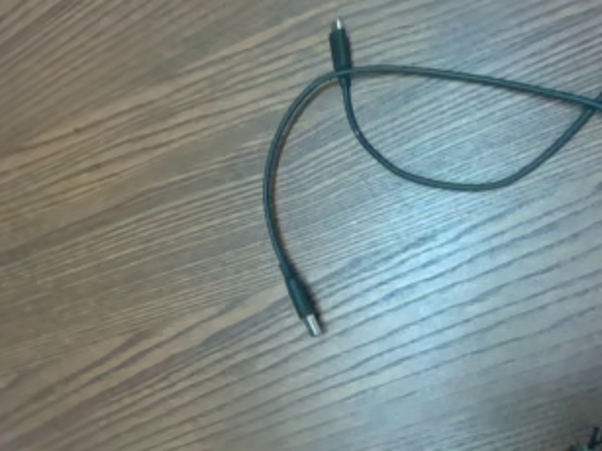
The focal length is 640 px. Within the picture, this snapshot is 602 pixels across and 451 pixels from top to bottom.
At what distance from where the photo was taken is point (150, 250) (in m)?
0.437

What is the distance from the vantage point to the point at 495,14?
15.07 inches

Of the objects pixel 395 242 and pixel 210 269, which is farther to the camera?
pixel 210 269

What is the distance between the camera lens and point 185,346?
422 mm

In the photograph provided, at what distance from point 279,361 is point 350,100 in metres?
0.170

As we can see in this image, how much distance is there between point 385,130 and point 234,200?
0.108 m

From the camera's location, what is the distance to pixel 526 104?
37.3cm

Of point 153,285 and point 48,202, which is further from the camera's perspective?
point 48,202

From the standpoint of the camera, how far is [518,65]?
0.376 m

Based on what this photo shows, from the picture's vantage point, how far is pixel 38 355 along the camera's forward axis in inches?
17.94

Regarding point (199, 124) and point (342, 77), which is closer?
point (342, 77)

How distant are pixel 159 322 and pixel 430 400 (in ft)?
0.606

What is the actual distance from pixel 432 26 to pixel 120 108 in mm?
221

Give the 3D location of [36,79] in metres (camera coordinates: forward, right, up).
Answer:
(0.479, -0.201, 0.110)

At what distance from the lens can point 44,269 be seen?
461 mm

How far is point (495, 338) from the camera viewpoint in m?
0.365

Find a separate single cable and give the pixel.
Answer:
(446, 95)

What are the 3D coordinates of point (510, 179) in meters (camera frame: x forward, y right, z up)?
(0.368, 0.120, 0.026)
